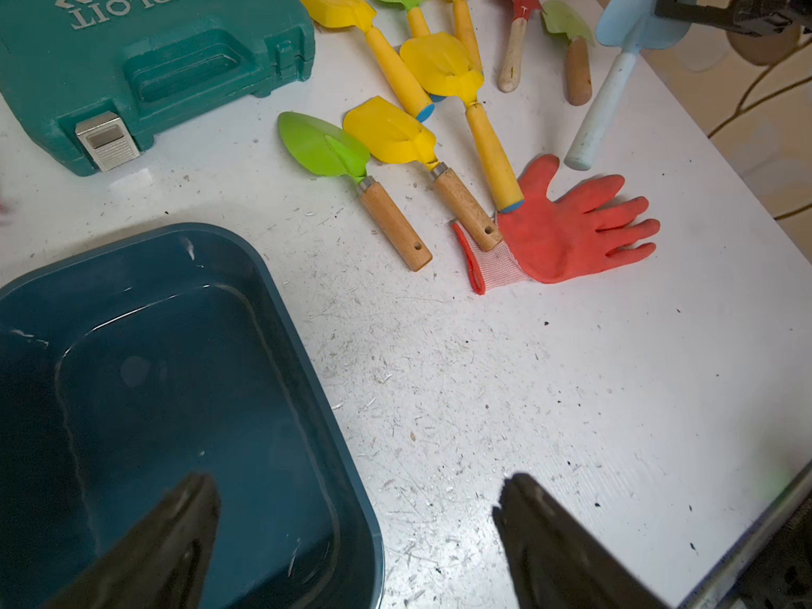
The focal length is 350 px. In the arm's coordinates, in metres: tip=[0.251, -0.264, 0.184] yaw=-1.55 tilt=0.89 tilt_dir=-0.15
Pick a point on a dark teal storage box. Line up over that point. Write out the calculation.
Dark teal storage box: pixel (150, 48)
Going straight down, the gripper lands at: (309, 466)
Gap right in the picture ≈ -0.146 m
Gap up in the picture ≈ 0.287 m
Picture right, in the arm's axes = (cos(yaw), sin(yaw)) = (cos(-1.55), sin(-1.55)) = (0.021, -1.000)
Picture up, in the arm's axes = (-sin(yaw), cos(yaw)) = (1.000, 0.021)
Move = gap right * picture right + gap up * picture up = -0.146 * (0.021, -1.000) + 0.287 * (1.000, 0.021) = (0.284, 0.152) m
Goal = tip + move = (0.251, -0.264) + (0.284, 0.152) = (0.535, -0.112) m
Length of the move = sqrt(0.284^2 + 0.152^2) = 0.322 m
Lined up already (within 0.02 m)? 0.322 >= 0.02, so no
